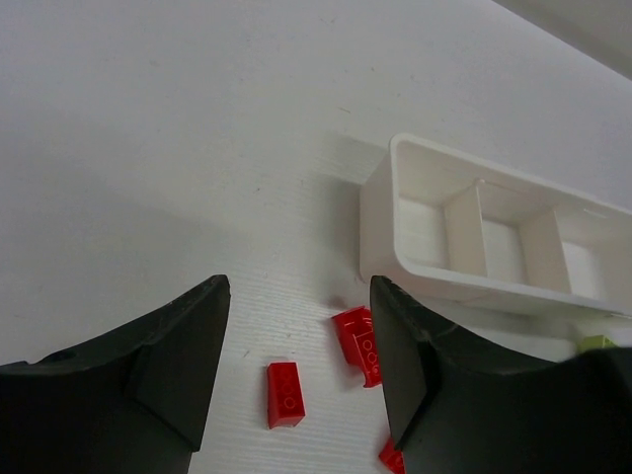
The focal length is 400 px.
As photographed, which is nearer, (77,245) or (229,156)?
(77,245)

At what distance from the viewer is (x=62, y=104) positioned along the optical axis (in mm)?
243

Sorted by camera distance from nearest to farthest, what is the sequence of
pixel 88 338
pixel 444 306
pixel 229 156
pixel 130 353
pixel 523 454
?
pixel 523 454
pixel 130 353
pixel 88 338
pixel 229 156
pixel 444 306

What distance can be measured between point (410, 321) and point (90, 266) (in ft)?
0.63

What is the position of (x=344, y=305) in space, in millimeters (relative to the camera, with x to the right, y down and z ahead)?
(20, 47, 270)

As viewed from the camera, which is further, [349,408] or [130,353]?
[349,408]

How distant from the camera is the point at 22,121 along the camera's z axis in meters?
0.23

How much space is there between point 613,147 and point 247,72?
0.47m

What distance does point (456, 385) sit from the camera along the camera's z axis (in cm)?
6.0

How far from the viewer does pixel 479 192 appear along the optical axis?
31.2 cm

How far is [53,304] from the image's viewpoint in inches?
8.06

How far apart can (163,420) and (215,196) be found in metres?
0.19

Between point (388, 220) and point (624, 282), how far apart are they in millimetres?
291

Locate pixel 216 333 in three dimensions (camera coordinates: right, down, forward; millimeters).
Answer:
(-33, 32, 131)

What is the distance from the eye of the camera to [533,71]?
48.5cm

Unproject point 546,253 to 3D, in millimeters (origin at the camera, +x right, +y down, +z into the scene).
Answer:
(194, 14, 328)

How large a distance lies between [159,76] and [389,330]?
0.825 ft

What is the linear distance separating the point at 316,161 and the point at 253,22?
0.439 ft

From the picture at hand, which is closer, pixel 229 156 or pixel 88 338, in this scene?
pixel 88 338

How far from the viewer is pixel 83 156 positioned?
237 mm

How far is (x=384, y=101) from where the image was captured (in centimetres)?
35.8

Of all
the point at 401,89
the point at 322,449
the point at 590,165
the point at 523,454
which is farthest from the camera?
the point at 590,165

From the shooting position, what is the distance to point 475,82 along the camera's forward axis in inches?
16.80
